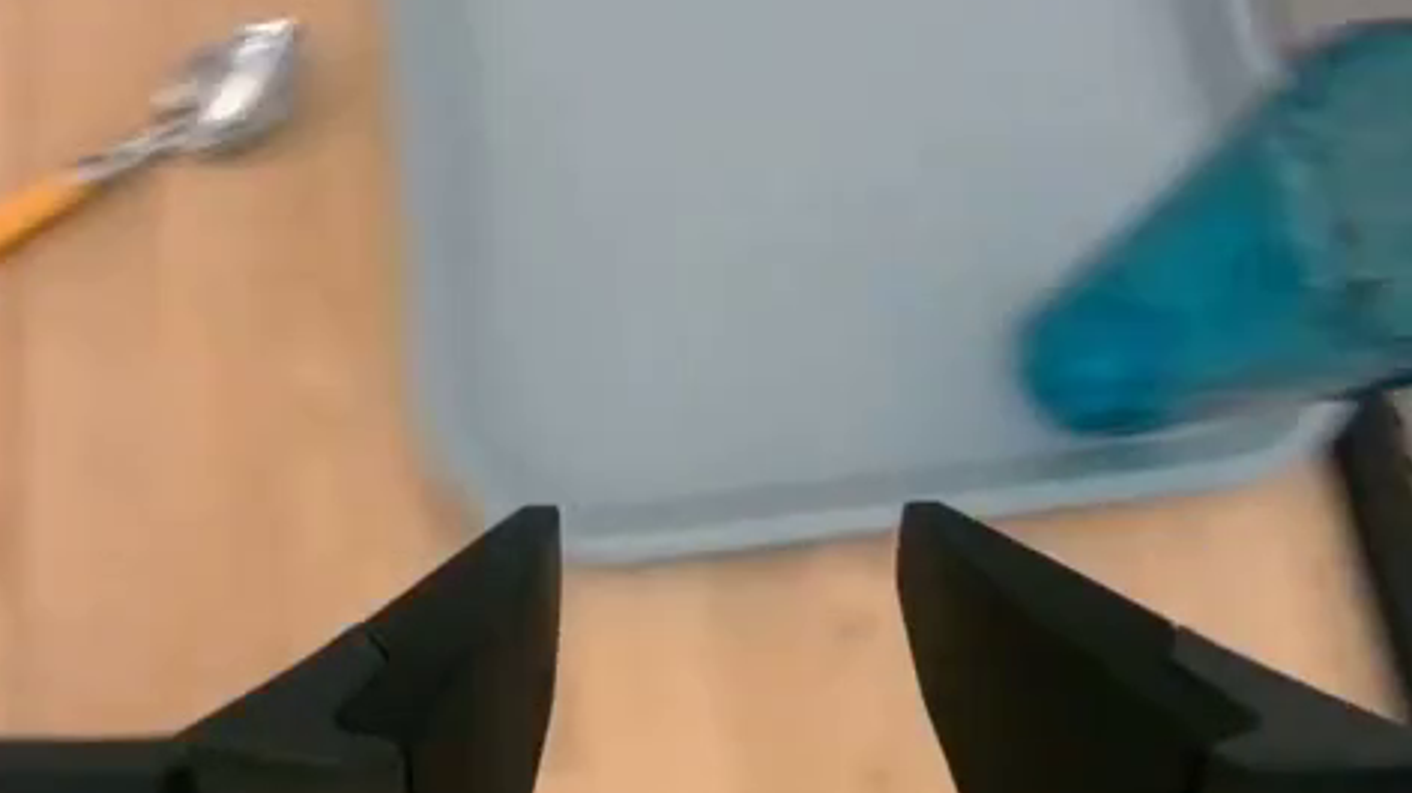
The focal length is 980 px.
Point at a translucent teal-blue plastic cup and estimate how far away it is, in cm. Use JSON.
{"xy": [1350, 261], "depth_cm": 21.7}
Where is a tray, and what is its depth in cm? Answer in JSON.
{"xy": [818, 67], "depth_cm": 38.9}
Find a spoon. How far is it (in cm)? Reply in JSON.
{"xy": [225, 100], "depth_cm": 35.3}
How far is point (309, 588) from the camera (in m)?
0.33
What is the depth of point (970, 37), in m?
0.40
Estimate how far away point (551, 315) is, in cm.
35.6
